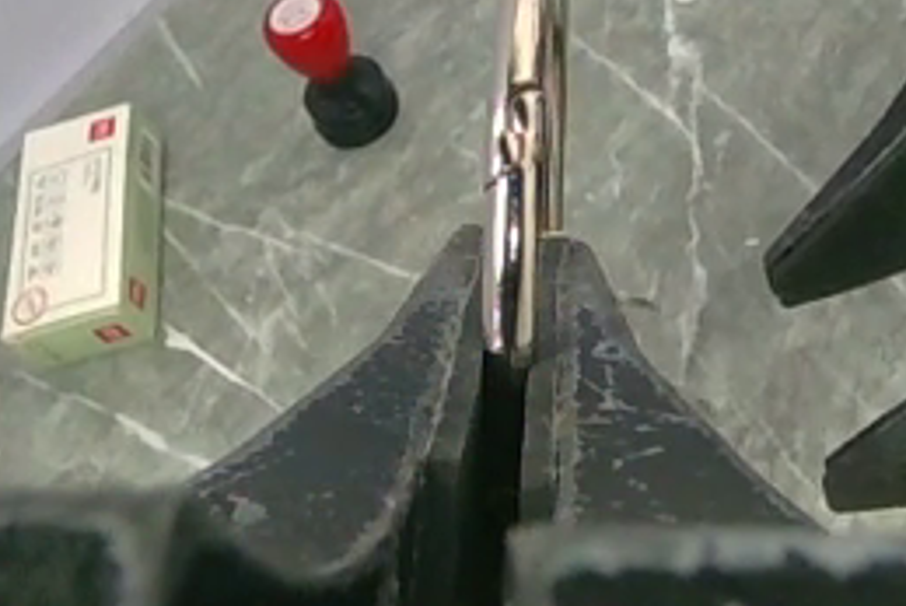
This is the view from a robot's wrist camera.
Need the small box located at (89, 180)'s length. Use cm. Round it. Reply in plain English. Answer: Judging from the image, the small box located at (89, 180) is about 11 centimetres long.
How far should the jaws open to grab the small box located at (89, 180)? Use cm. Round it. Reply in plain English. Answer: The real-world width of the small box located at (89, 180) is close to 6 centimetres.
